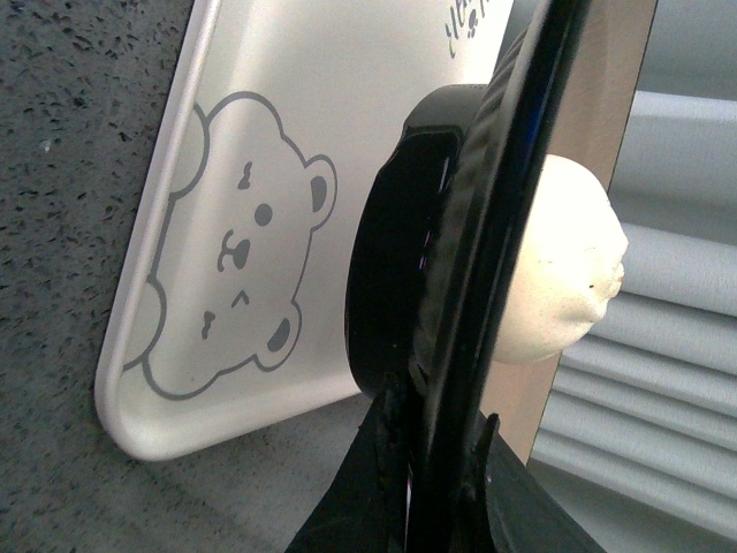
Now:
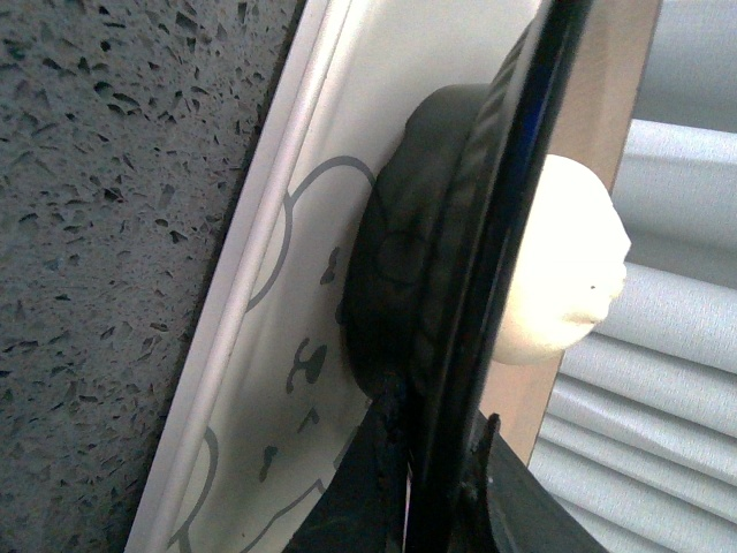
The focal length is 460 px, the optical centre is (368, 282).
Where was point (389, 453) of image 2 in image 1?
on the gripper
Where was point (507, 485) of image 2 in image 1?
on the gripper
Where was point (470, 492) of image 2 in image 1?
on the gripper
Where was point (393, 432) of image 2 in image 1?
on the gripper
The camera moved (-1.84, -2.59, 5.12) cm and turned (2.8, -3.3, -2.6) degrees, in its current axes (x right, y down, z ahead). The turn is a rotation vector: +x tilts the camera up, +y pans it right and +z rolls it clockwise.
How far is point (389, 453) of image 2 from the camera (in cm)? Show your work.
In image 1: it moves with the camera, so can't triangulate
Estimated depth ≈ 7.3 cm
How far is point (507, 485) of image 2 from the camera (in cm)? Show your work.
In image 1: it moves with the camera, so can't triangulate
Estimated depth ≈ 6.6 cm
